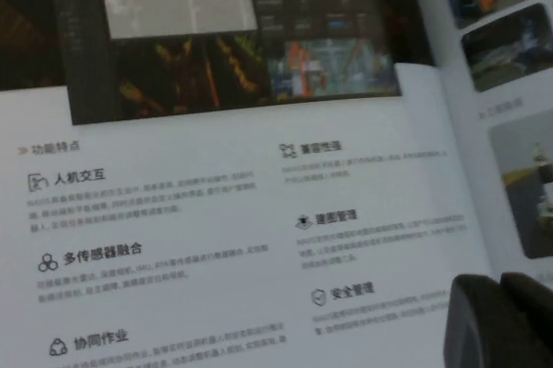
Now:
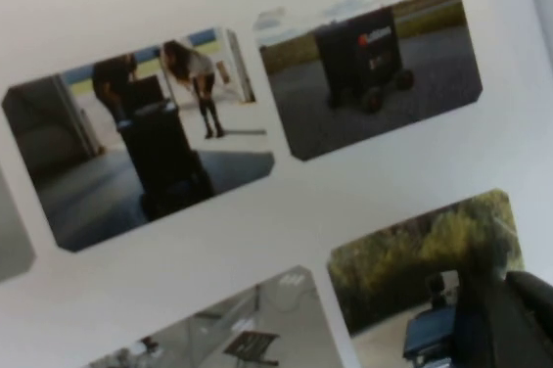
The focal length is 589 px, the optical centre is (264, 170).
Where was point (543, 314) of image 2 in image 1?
on the gripper
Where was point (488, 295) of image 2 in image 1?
on the gripper
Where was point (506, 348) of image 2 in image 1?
on the gripper
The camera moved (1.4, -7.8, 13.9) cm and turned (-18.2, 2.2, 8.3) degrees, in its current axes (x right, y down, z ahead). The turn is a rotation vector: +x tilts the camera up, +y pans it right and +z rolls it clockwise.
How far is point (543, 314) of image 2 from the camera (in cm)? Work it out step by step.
Match in image 1: it moves with the camera, so can't triangulate
Depth by eye ≈ 9.4 cm
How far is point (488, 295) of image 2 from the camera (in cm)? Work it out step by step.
Match in image 1: it moves with the camera, so can't triangulate
Depth by eye ≈ 9.9 cm
